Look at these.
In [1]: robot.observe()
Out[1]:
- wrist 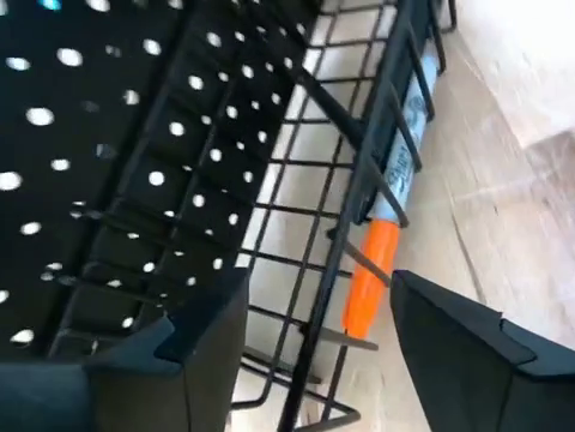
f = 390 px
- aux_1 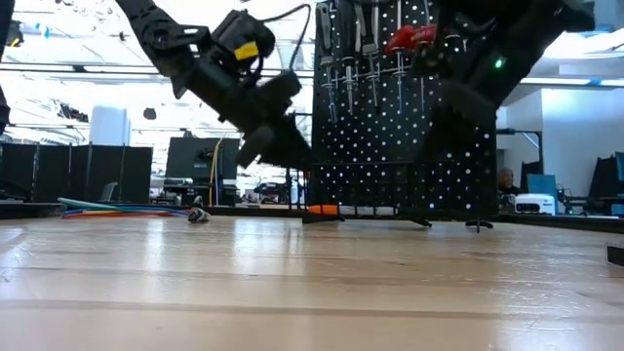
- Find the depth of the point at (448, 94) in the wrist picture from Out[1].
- approx. 0.205 meters
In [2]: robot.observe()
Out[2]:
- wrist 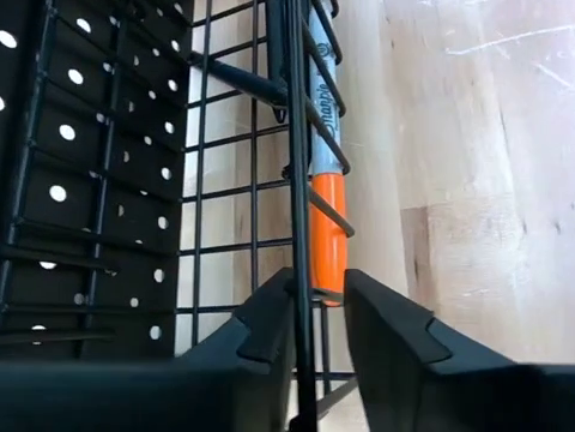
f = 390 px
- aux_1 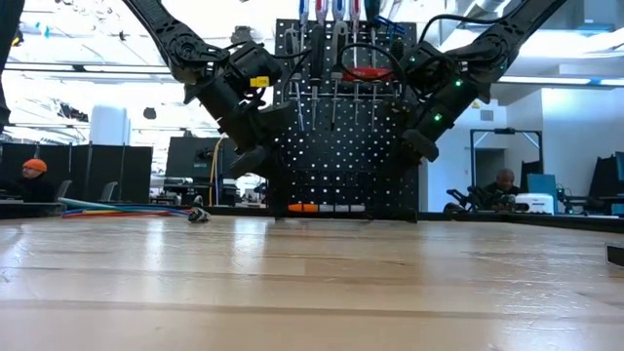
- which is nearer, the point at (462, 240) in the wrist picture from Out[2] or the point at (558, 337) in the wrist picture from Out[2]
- the point at (558, 337) in the wrist picture from Out[2]
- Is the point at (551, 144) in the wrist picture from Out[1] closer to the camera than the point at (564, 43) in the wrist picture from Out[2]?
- no
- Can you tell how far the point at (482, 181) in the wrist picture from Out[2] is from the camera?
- approx. 0.148 meters
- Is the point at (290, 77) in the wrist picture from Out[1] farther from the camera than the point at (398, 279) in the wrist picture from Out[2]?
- yes
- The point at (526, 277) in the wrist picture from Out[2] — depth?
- approx. 0.134 meters
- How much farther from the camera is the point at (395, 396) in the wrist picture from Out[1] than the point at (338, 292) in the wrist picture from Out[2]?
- 0.039 meters
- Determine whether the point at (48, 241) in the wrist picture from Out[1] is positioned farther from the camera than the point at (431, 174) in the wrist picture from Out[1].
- no
